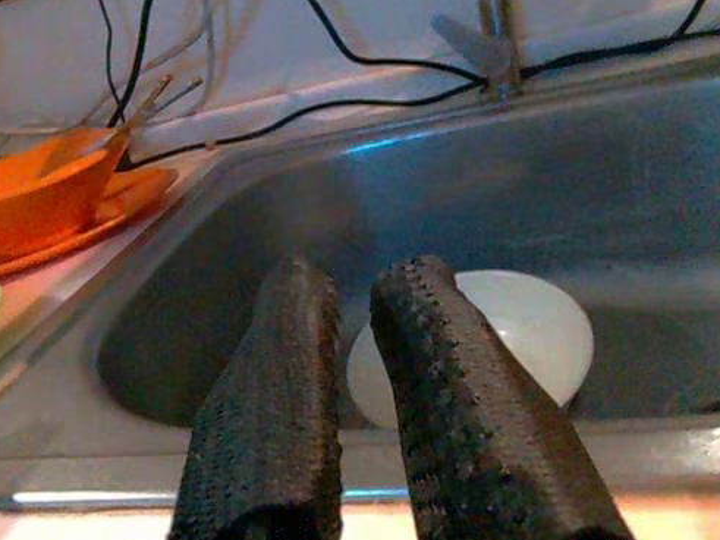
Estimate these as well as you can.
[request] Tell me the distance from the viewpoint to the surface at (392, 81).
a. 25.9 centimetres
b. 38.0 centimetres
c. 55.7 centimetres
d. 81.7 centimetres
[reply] c.
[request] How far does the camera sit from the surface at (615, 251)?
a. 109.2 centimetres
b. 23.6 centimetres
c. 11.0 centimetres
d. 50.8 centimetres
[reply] d.
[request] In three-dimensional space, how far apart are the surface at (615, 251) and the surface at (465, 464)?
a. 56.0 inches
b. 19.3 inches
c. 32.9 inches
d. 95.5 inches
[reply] b.
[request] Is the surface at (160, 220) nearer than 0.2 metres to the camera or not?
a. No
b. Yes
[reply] a.
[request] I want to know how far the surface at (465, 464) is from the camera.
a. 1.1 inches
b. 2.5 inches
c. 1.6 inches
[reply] b.
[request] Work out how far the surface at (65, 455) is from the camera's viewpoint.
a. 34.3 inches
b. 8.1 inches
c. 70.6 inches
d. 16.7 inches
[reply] b.
